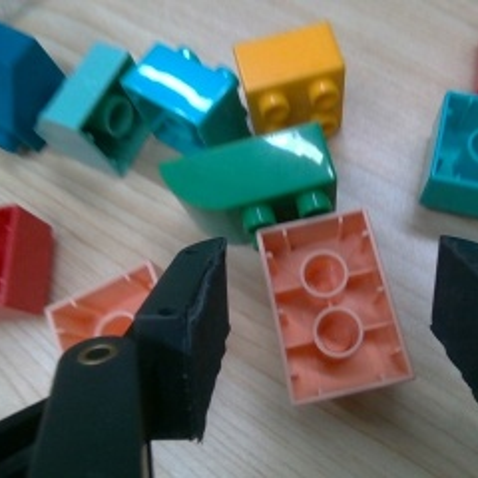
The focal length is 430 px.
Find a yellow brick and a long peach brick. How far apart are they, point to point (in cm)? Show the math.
Yellow brick: pixel (289, 70), depth ≈ 12.9 cm
Long peach brick: pixel (331, 303), depth ≈ 11.9 cm
Gap in the image plane ≈ 6.9 cm
Depth gap = 12.9 - 11.9 = 1.0 cm
Straight-line distance = √(gap in the image plane² + depth gap²) = √(6.9² + 1.0²) = 7.0 cm
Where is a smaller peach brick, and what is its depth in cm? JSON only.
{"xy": [96, 315], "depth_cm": 12.4}
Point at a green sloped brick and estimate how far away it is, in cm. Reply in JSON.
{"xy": [257, 180], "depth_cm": 11.8}
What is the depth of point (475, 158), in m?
0.127
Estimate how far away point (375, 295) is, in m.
0.119
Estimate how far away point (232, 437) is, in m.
0.125
